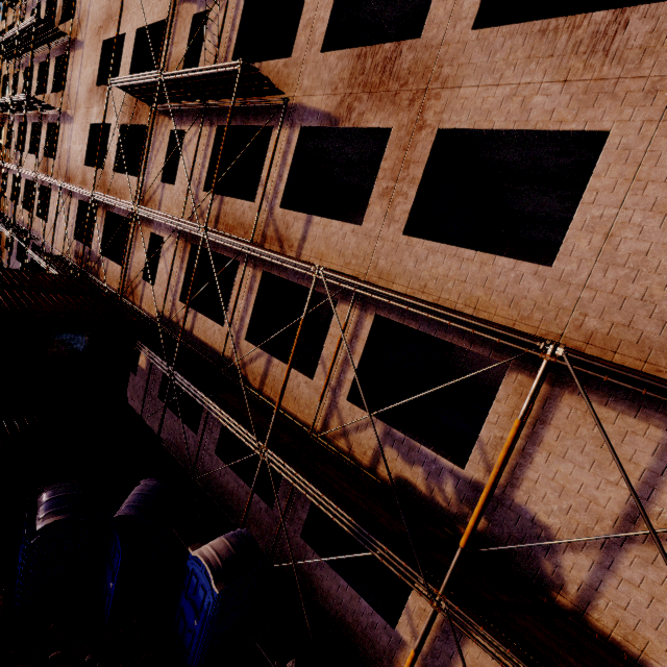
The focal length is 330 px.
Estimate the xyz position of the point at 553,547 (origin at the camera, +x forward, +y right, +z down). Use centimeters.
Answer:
(555, 367, 357)

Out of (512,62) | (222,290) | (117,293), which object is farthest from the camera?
(222,290)

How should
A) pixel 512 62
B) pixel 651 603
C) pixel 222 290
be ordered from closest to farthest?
pixel 651 603 < pixel 512 62 < pixel 222 290

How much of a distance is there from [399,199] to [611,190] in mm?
3632

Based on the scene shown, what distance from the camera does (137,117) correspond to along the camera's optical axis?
48.1 ft

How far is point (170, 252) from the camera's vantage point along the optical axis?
1282cm

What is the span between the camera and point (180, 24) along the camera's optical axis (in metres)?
12.7

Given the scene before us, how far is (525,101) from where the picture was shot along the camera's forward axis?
592cm

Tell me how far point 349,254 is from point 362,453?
4.70m

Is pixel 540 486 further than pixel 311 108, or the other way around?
pixel 311 108

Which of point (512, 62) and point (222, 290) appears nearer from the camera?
point (512, 62)

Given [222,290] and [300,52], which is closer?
[300,52]

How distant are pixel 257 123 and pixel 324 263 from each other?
17.1 ft

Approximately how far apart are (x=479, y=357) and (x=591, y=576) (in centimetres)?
1301

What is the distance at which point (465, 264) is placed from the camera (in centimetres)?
646

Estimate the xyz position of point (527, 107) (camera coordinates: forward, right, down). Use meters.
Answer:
(5.90, 3.44, -3.99)

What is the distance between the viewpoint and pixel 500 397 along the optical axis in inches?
239

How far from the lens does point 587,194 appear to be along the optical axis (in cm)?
539

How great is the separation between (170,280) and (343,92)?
8.85m

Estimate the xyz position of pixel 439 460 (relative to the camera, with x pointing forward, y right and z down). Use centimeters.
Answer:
(669, 212, 254)

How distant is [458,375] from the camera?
1812 cm

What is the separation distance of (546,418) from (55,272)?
765 inches

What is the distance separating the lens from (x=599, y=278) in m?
5.27
